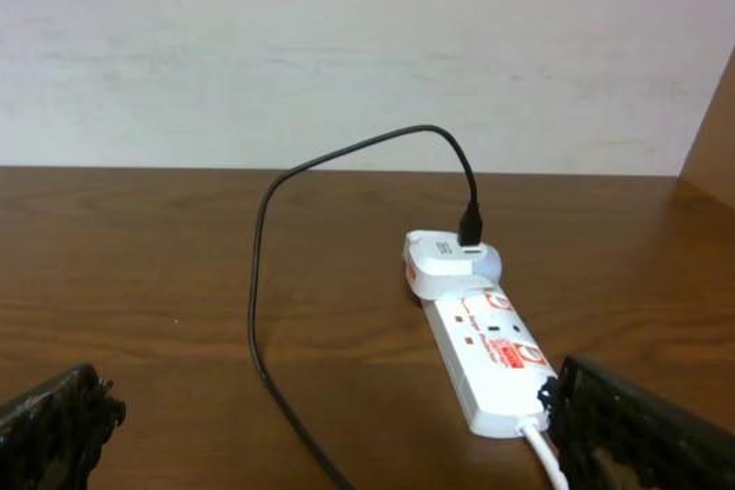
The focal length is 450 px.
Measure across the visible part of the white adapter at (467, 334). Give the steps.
True size ≈ 6.4 cm
Edges: (438, 347), (515, 315)
Size in the image = √((515 − 438)² + (347 − 315)²) = 83 px
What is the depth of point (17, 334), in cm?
33.4
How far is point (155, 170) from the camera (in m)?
0.60
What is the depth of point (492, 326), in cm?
32.1
